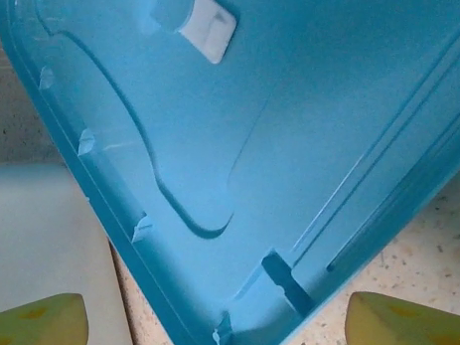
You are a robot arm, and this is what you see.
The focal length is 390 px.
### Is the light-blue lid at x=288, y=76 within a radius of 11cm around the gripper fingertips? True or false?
True.

